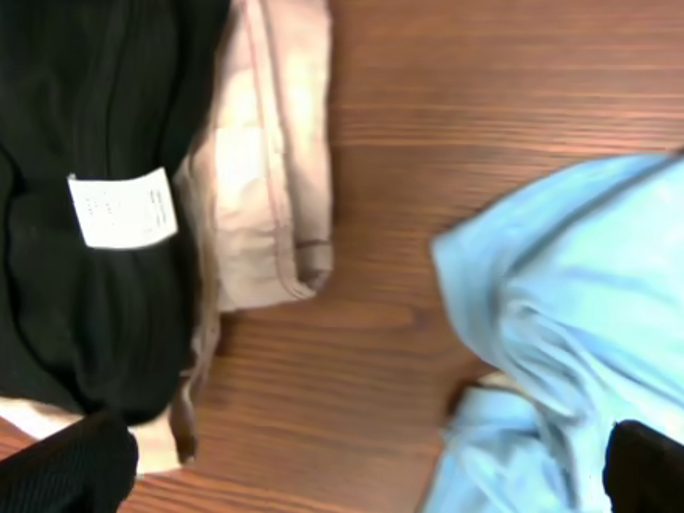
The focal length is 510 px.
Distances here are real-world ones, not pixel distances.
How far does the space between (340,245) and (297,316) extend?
1.93 inches

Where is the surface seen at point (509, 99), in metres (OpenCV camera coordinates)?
(0.086, -0.080, 0.255)

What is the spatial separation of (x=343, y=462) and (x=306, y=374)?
5.6 cm

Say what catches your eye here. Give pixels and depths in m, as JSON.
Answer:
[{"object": "white label", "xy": [118, 210], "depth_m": 0.176}]

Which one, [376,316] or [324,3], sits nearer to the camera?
[324,3]

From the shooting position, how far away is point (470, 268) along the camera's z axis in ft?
0.869

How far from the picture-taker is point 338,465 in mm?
293

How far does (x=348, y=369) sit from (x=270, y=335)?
5.0cm

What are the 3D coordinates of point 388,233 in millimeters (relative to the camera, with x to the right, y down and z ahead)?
(26, -13, 276)

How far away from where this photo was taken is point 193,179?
0.223 metres

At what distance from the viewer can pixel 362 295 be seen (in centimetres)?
28.2

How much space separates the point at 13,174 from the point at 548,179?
25.2 centimetres

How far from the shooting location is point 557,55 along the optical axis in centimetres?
24.7

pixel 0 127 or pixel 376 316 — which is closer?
pixel 0 127

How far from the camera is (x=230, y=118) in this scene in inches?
8.48

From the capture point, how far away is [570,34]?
9.64 inches

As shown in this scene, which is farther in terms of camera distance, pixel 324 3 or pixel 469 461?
pixel 469 461

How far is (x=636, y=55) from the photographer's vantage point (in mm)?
238
